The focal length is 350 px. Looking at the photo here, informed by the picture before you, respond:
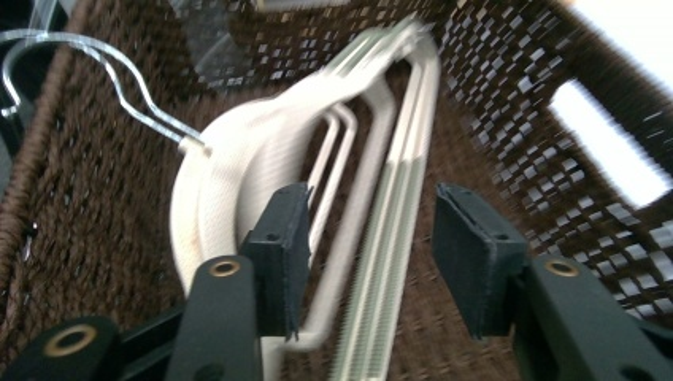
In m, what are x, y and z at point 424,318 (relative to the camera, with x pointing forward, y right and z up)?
(0.213, 0.054, -0.079)

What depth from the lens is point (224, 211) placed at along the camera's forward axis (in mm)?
166

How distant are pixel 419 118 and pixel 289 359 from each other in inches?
8.24

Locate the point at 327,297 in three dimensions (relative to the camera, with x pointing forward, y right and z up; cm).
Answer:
(22.2, -0.6, -6.9)

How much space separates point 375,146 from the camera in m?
0.282

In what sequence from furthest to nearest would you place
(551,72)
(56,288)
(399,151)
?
(399,151) → (551,72) → (56,288)

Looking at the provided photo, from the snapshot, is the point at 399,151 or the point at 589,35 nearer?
the point at 589,35

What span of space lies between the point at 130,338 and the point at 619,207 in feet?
0.710

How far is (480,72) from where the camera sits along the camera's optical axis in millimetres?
269

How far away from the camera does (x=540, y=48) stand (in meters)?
0.208

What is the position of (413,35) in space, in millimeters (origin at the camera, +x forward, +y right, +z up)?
(304, 68, 137)

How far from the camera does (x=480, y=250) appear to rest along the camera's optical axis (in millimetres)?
75

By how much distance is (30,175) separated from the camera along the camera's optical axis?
0.402 feet

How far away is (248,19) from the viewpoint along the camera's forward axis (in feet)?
0.872

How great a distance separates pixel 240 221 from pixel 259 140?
0.047 metres

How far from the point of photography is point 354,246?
23.8 cm

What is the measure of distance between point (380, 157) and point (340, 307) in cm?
11.9

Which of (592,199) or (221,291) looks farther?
(592,199)

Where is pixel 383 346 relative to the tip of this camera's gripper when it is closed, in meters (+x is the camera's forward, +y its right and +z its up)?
(0.092, 0.018, -0.086)

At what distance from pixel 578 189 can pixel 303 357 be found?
188 millimetres

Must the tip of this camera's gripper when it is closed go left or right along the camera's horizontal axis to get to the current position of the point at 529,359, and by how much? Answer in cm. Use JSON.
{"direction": "right", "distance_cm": 2.7}

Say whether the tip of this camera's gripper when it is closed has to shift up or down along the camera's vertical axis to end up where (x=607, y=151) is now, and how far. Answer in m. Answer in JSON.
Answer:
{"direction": "up", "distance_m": 0.028}

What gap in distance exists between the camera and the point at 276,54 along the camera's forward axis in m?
0.296

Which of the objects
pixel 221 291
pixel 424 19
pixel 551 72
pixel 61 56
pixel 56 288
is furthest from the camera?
pixel 424 19

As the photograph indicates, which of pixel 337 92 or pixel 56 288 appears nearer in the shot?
pixel 56 288

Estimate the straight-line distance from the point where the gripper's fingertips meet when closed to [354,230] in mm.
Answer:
132

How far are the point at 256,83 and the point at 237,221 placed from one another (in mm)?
177
